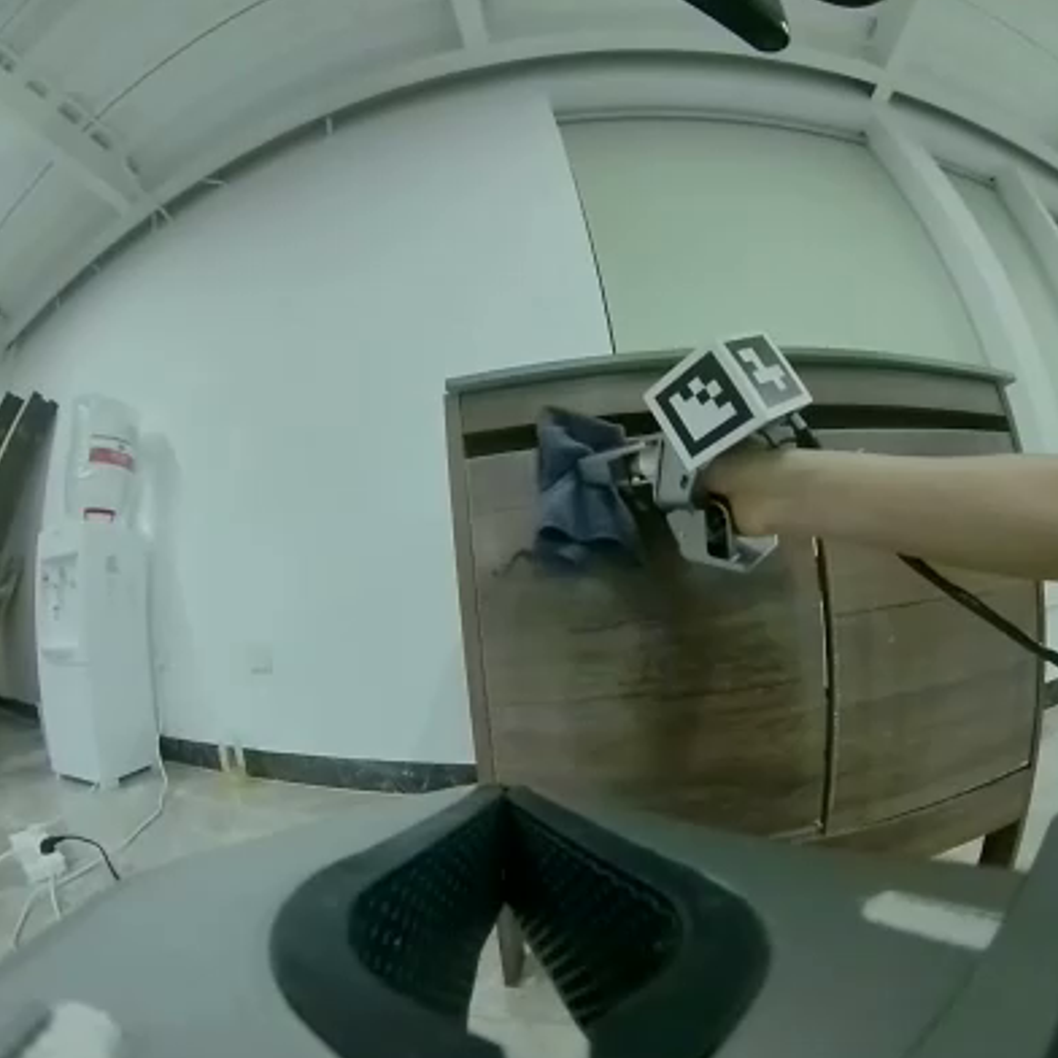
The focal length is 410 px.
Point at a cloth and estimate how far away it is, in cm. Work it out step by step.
Position in the image: (578, 492)
Edge pixels: (585, 416), (585, 554)
Apparent span = 554 - 416 = 138 px
True span ≈ 13.3 cm
Depth = focal length × true span / apparent span = 410 × 13.3 / 138 = 39.5 cm
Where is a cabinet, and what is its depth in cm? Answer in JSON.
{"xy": [762, 694], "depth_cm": 36.1}
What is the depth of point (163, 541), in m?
1.175
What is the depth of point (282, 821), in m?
0.830
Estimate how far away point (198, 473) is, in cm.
115.2
